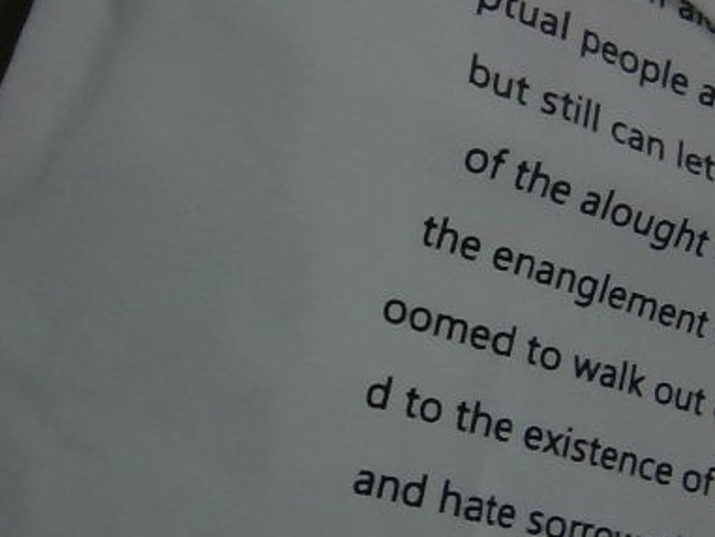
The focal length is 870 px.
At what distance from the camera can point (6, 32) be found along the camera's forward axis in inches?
7.38

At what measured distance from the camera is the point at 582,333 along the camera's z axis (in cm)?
23.0

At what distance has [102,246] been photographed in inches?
7.60

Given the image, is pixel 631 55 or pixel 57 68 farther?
pixel 631 55

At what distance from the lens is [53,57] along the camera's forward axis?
7.53 inches

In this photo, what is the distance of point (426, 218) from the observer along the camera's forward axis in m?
0.216

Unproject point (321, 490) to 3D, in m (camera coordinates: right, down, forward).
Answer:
(-0.008, 0.053, 0.207)

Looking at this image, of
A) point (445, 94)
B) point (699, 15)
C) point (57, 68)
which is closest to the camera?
point (57, 68)

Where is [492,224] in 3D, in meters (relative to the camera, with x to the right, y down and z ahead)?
(0.034, -0.011, 0.222)

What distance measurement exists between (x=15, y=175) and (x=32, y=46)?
0.095 ft

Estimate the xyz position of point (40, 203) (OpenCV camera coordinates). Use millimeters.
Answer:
(-70, -14, 191)

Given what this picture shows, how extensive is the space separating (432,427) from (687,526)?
80 mm

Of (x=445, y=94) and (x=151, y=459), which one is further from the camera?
(x=445, y=94)

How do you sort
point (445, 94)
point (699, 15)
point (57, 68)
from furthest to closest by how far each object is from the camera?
point (699, 15) → point (445, 94) → point (57, 68)

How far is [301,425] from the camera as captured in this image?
20.5cm

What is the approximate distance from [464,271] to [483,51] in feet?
0.183

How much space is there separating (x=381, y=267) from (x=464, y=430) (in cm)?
4.6

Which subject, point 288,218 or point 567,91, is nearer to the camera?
point 288,218

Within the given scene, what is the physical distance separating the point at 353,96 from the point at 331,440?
0.082 meters

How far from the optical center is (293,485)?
0.204 meters

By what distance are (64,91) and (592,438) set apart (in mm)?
156

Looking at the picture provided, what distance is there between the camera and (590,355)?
230mm

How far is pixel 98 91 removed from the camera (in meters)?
0.194
